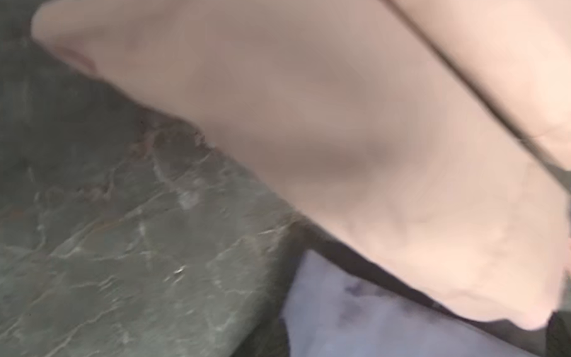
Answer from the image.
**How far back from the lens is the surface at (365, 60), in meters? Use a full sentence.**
The surface at (365, 60) has a depth from the camera of 0.131 meters.

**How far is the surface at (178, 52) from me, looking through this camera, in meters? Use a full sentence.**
The depth of the surface at (178, 52) is 0.123 meters.

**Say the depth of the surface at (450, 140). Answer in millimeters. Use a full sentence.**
The z-distance from the camera to the surface at (450, 140) is 140 millimeters.

